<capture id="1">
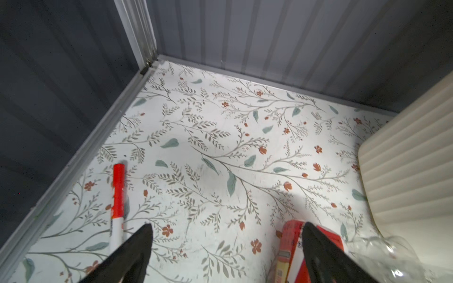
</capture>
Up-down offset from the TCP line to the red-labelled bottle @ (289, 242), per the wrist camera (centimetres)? 10.3 cm down.
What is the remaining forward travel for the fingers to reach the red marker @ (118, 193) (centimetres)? 11.2 cm.
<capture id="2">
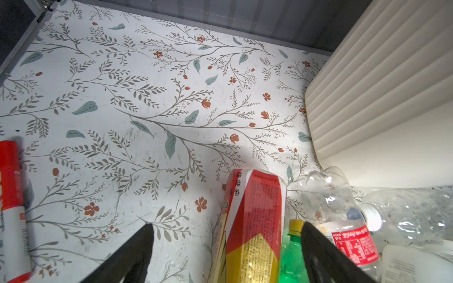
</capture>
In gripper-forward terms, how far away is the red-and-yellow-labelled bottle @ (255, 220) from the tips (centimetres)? 4.5 cm.
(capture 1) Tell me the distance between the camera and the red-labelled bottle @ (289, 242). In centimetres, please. 19.4 cm.
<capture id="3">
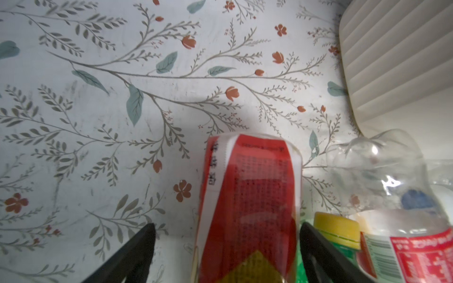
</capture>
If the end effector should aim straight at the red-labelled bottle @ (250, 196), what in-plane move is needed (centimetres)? 1.3 cm to the right and 2.7 cm up.
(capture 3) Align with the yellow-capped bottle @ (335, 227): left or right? Right.
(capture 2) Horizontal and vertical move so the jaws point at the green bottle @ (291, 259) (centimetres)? 7.4 cm to the right and 10.2 cm down.
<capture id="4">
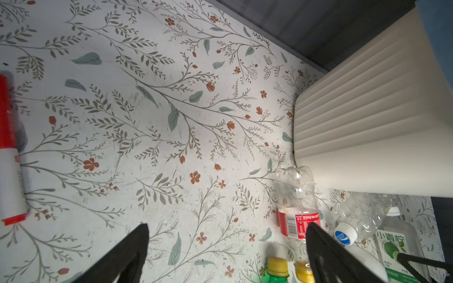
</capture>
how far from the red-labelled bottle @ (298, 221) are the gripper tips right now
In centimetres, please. 18.6 cm.
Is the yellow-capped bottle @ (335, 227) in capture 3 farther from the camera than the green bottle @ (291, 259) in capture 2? No.
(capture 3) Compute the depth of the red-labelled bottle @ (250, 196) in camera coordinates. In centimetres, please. 8.2 cm.
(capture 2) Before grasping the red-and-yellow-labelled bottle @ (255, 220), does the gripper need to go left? No.
